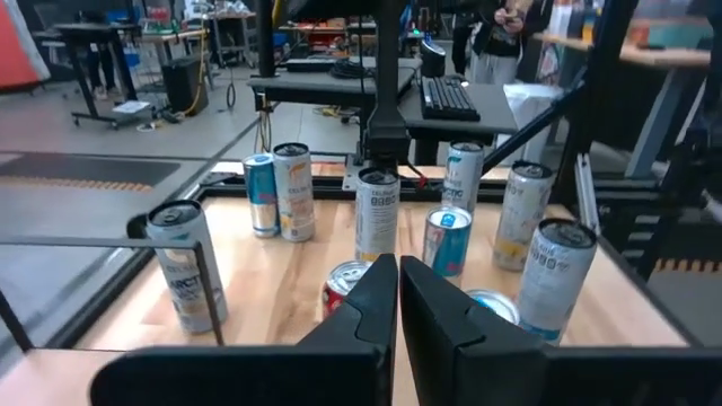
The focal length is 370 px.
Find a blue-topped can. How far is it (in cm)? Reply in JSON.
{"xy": [260, 162], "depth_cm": 56.6}
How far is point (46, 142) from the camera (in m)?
3.373
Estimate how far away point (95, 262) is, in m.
1.924
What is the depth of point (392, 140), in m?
0.662
